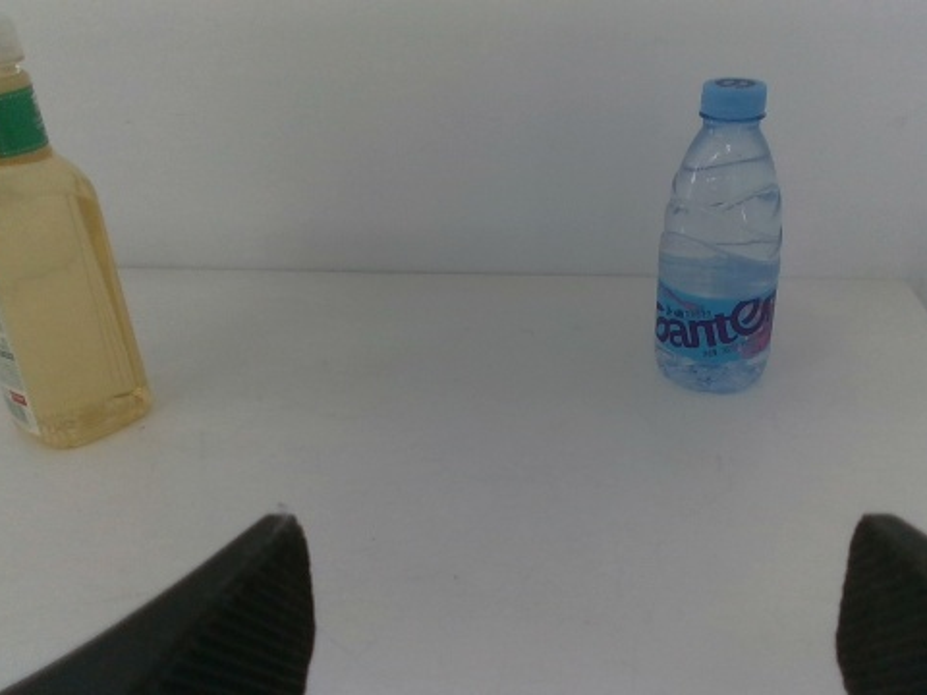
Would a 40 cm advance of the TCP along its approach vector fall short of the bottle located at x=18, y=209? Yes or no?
No
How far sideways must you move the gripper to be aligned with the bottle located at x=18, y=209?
24 cm left
